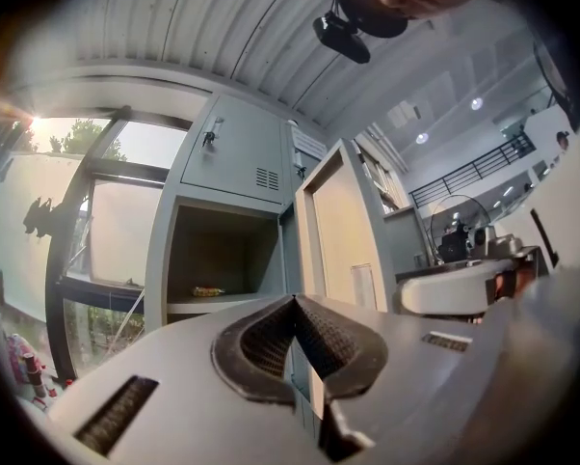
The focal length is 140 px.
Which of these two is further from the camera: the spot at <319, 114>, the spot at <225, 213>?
spot at <319, 114>
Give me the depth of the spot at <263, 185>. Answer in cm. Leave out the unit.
37.4
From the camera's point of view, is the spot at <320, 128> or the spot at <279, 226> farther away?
spot at <320, 128>
